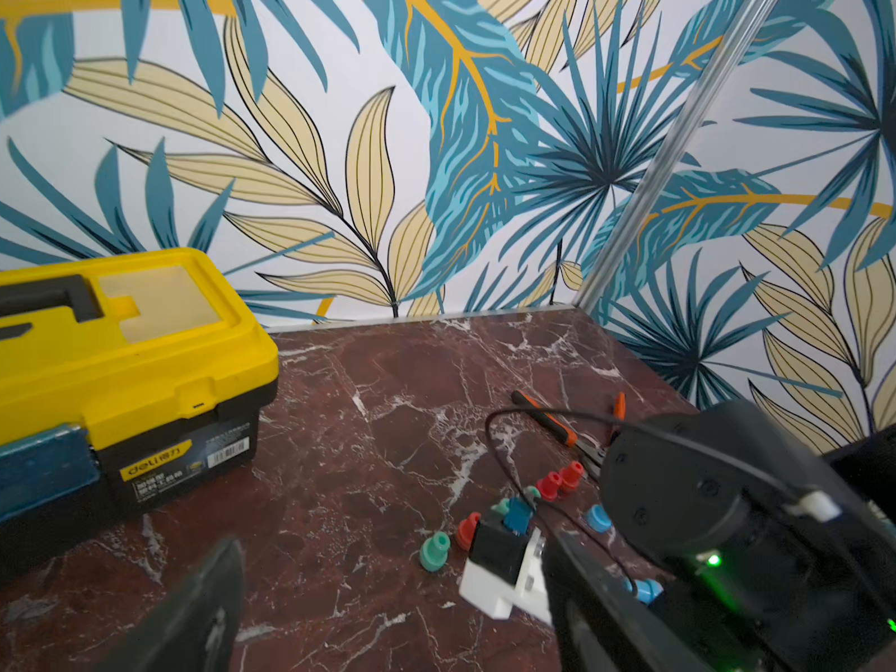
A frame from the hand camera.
Q1. Which side, right or left, should the arm veer to deliberately nudge the toolbox @ (65, 390)?
A1. Left

Q2. Suppose the robot wants the toolbox @ (65, 390) dead centre in its view. Should it rotate the camera left or right?
A2. Left

